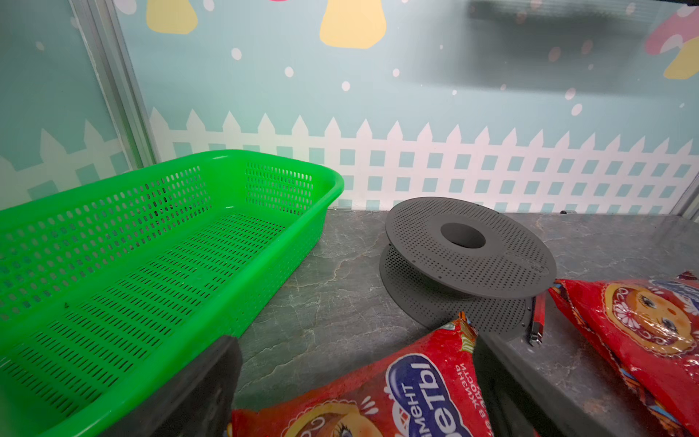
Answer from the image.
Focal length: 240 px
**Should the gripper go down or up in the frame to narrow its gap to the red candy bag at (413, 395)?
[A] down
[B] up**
A

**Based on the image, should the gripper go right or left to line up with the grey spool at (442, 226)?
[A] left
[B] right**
B

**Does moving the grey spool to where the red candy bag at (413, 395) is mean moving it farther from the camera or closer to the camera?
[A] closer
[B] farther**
A

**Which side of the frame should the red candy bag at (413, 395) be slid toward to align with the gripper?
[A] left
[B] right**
A

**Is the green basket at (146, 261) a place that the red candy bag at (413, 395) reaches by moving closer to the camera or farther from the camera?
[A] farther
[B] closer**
A

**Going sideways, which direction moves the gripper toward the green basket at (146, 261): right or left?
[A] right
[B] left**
B

